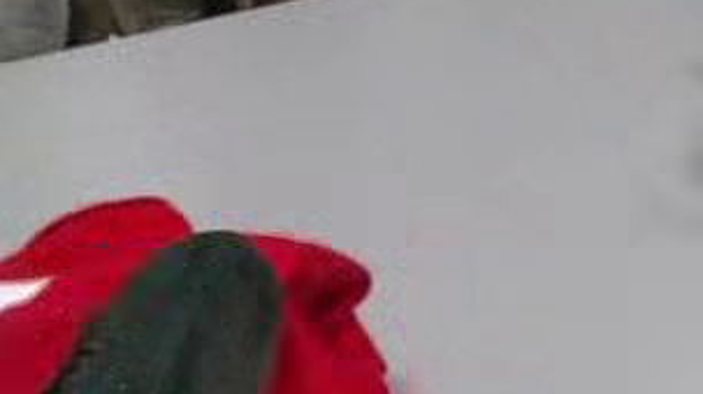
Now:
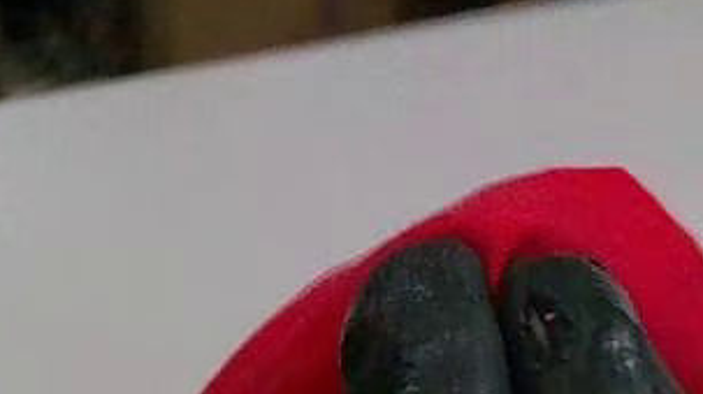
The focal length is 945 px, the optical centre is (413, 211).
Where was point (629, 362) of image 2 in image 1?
on the gripper
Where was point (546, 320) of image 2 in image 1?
on the gripper
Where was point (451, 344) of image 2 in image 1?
on the gripper
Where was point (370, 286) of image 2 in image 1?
on the gripper
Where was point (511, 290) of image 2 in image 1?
on the gripper
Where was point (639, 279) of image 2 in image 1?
on the gripper
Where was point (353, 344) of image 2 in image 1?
on the gripper
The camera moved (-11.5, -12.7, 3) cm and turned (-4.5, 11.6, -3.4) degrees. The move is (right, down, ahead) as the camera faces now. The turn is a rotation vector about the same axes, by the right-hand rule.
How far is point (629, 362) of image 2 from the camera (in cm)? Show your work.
Match in image 1: it moves with the camera, so can't triangulate
Estimated depth ≈ 7.0 cm
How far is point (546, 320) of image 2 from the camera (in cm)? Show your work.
Match in image 1: it moves with the camera, so can't triangulate
Estimated depth ≈ 7.6 cm
